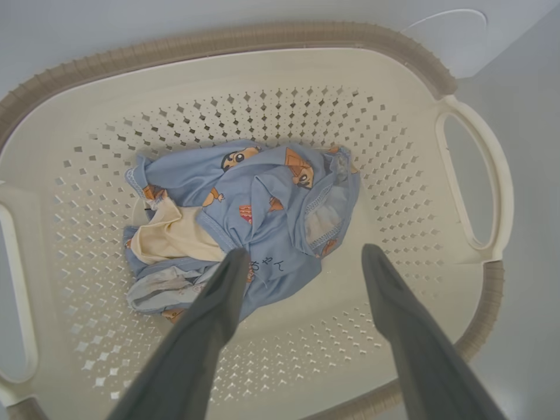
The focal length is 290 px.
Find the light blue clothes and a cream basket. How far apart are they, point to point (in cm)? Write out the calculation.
Light blue clothes: pixel (255, 199), depth: about 24.5 cm
Cream basket: pixel (290, 100), depth: about 23.4 cm
Offset across the image: about 8.6 cm
Depth offset = 24.5 - 23.4 = 1.1 cm
Total distance = sqrt(offset across the image^2 + depth offset^2) = sqrt(8.6^2 + 1.1^2) = 8.7 cm
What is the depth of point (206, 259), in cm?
25.0
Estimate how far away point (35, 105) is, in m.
0.155
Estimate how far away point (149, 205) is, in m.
0.245
